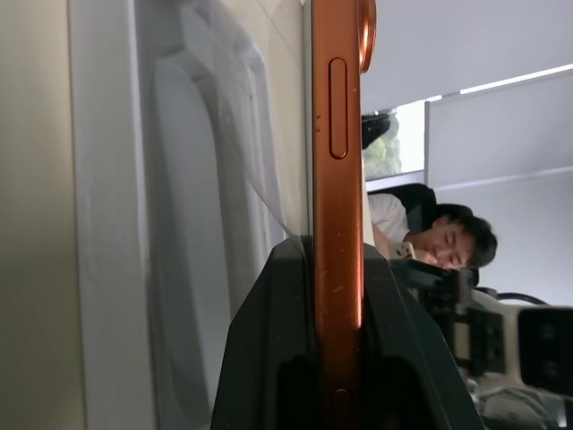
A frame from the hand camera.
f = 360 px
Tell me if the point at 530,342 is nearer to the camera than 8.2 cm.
no
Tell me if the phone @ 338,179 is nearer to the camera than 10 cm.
yes
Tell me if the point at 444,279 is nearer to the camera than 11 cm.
no
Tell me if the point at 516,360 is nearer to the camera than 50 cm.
yes
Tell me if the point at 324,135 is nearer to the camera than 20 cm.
yes
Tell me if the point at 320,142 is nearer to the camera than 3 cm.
no
